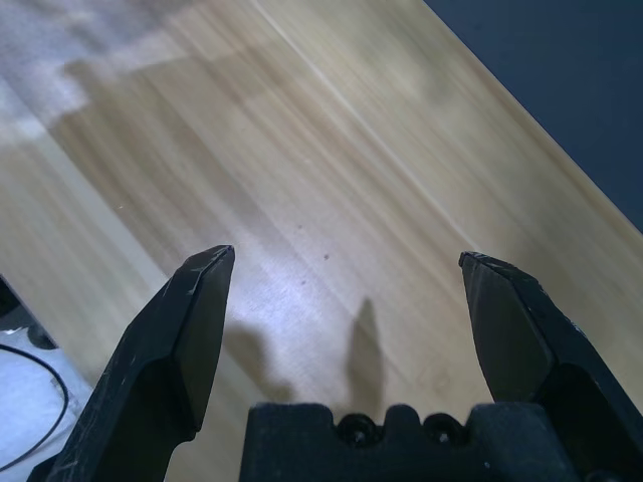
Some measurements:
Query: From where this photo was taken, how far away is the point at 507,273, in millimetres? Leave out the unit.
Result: 106
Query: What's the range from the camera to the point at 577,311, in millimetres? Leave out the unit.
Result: 223
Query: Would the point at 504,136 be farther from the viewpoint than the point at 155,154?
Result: Yes
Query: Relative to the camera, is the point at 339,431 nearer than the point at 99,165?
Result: Yes
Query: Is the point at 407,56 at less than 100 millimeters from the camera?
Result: No
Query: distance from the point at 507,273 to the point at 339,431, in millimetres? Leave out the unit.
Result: 68
